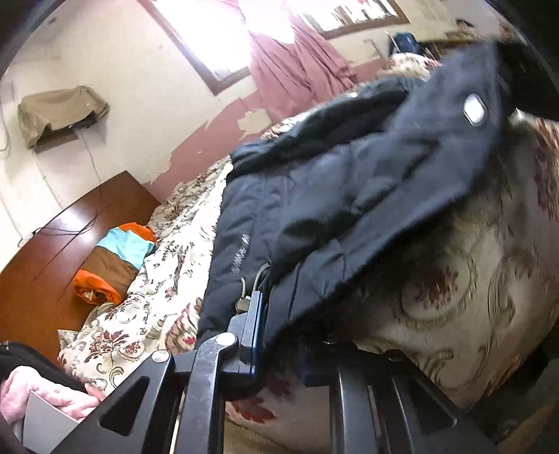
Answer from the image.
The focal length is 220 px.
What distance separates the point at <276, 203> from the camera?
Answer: 10.2 inches
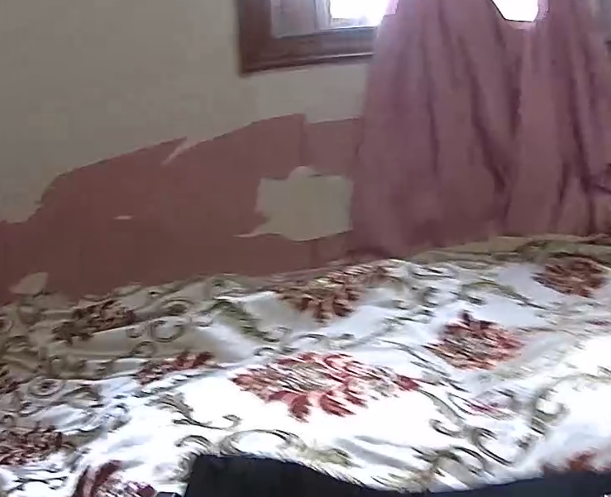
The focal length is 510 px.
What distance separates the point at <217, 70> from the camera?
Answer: 47.3 inches
